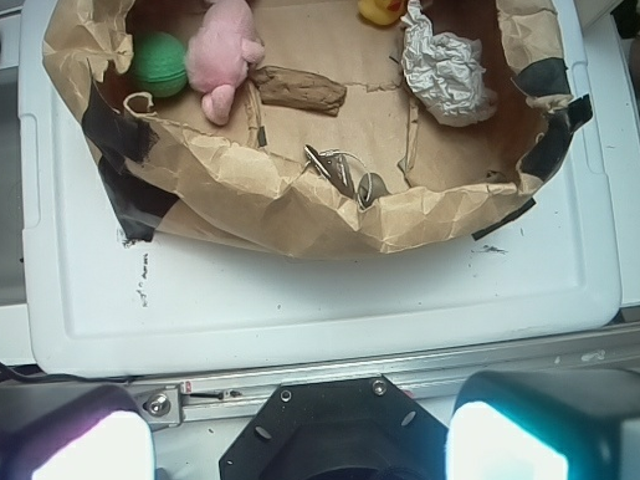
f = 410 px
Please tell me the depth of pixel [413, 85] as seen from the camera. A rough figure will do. Around 11 inches.
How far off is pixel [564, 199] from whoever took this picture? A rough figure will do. It's about 12 inches away.
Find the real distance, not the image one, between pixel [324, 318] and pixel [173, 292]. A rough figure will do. That's roughly 4 inches.
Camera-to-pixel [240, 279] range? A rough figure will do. The camera is 11 inches from pixel [240, 279].
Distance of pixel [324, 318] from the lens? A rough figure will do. Estimated at 11 inches.
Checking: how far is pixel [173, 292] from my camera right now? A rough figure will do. Roughly 11 inches from the viewpoint.
